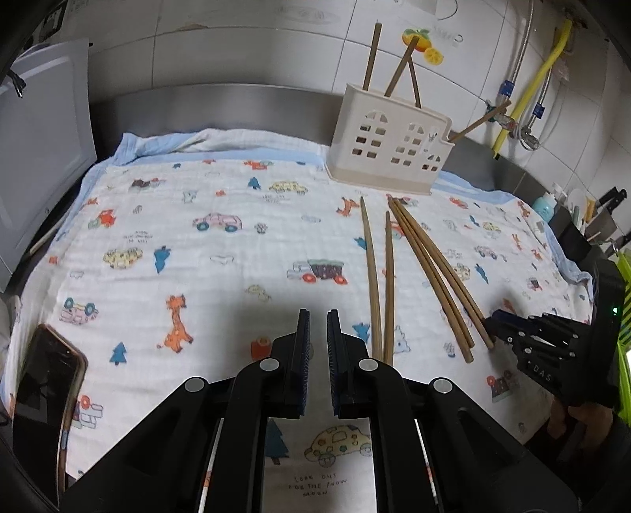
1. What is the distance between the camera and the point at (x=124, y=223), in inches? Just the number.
8.1
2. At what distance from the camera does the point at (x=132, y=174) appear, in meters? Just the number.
0.266
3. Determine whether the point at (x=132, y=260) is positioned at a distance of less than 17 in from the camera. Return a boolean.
true
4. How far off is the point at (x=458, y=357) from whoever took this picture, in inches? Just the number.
7.2
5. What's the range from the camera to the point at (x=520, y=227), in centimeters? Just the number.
43.8
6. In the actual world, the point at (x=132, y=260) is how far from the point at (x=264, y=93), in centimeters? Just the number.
31.3
